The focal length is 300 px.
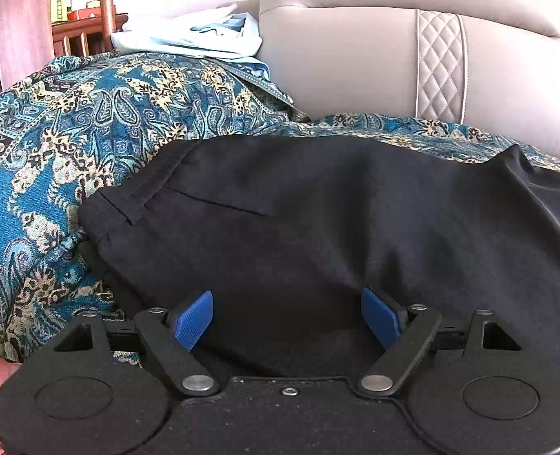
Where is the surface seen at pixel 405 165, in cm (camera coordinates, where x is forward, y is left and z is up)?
(22.8, -10.1, 5.0)

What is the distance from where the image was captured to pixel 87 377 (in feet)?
0.181

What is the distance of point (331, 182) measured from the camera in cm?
22.2

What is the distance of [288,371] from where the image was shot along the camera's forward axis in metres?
0.127

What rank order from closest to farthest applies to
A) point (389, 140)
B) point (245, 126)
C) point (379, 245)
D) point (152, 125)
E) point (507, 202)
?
point (379, 245), point (507, 202), point (152, 125), point (389, 140), point (245, 126)

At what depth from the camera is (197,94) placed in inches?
15.46

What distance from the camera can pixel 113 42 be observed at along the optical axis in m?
0.482

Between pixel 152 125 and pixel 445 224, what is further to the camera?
pixel 152 125

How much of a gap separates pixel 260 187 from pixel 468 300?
0.166 m

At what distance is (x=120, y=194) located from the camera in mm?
232

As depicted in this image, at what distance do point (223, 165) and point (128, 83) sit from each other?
0.225 meters

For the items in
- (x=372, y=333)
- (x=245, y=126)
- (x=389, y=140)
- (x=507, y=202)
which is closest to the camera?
(x=372, y=333)

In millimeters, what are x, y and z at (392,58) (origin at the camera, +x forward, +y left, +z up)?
(441, -192, 290)

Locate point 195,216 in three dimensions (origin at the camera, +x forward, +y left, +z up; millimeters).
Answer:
(221, 63, 8)

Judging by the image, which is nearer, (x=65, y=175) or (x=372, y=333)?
(x=372, y=333)

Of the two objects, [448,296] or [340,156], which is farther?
[340,156]

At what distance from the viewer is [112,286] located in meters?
0.180

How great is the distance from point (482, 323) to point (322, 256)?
10.9 centimetres

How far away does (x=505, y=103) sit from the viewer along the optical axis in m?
0.384

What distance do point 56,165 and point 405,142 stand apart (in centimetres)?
40.6

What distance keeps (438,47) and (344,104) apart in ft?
0.673

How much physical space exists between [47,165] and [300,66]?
46.3cm

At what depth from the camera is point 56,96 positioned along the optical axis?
262 mm
